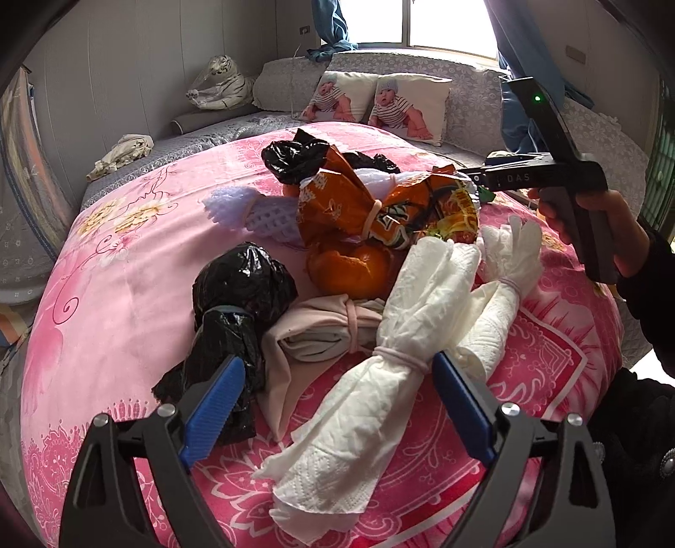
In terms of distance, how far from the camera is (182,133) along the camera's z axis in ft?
4.626

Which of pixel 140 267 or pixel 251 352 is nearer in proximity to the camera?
pixel 251 352

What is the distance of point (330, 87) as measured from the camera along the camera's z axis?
1126mm

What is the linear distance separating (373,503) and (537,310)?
181 mm

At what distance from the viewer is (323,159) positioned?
0.215 metres

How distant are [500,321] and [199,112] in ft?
7.485

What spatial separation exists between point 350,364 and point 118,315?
207 millimetres

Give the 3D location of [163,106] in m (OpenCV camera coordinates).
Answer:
(-1.403, -1.448, 1.339)

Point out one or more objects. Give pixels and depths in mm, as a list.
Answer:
- tissue roll (363,405): 88 mm

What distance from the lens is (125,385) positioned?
0.419 ft

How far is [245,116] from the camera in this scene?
1580 mm

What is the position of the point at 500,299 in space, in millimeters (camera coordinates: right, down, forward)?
(98, 8, 134)

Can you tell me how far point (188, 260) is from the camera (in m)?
0.218

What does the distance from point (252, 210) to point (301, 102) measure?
68.92 inches

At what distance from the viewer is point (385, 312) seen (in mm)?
127

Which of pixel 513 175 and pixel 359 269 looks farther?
pixel 513 175

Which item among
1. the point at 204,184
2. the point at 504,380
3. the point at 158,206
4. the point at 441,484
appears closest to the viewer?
the point at 441,484

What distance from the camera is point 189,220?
0.868 feet
